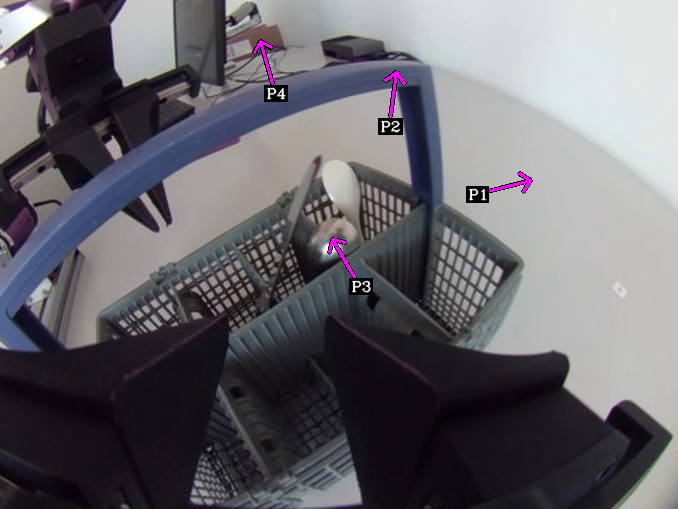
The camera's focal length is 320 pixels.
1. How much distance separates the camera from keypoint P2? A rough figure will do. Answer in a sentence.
The estimated depth of keypoint P2 from the camera is 0.12 metres.
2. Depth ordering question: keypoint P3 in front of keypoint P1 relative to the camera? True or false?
True
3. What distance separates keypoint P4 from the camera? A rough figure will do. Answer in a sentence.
Keypoint P4 sits 1.74 metres from the camera.
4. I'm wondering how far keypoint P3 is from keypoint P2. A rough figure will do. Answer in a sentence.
From keypoint P2 to keypoint P3 it is 0.10 metres.
